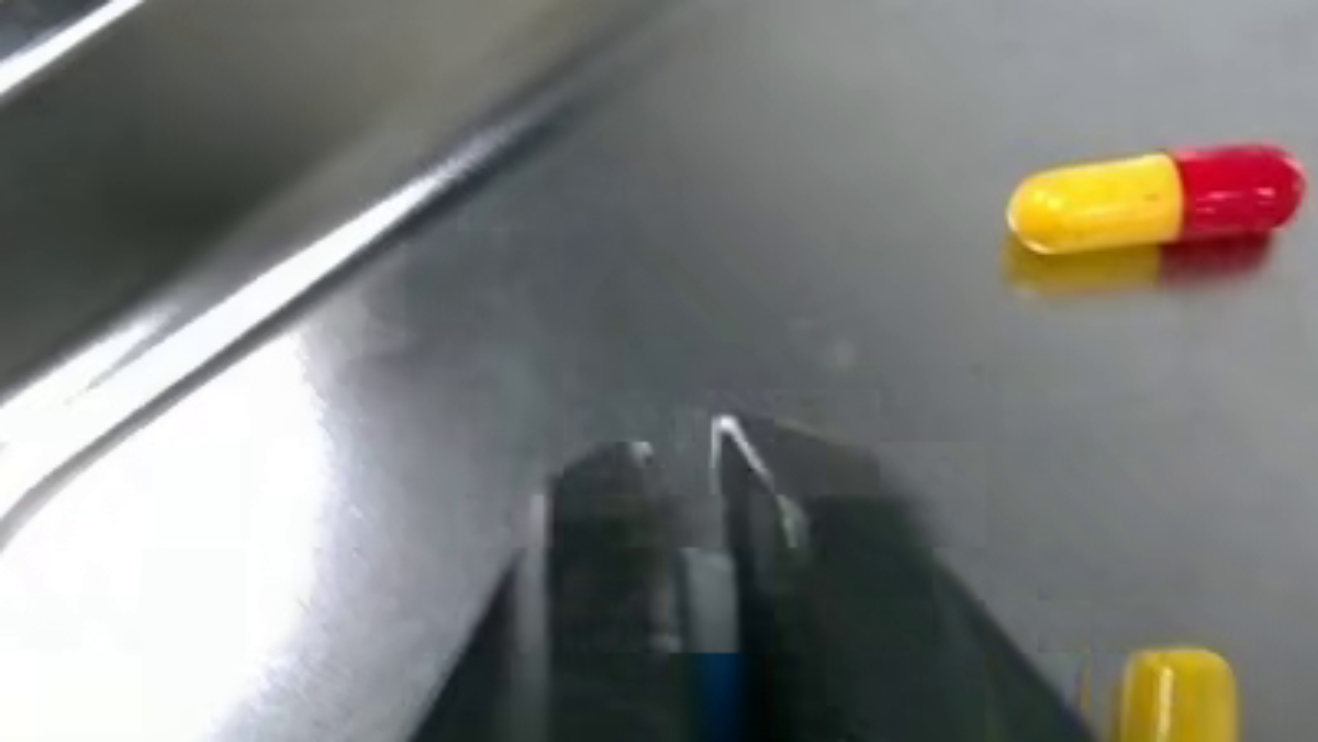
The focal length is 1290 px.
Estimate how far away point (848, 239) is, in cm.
11.8
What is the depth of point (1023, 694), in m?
0.074
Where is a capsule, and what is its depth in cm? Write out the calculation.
Location: (1204, 192)
Opposite edges: (1008, 213), (1303, 185)
Apparent span = √((1303 − 1008)² + (213 − 185)²) = 296 px
Real span ≈ 2.5 cm
Depth = focal length × real span ÷ apparent span = 1290 × 2.5 ÷ 296 = 10.9 cm
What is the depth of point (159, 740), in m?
0.105
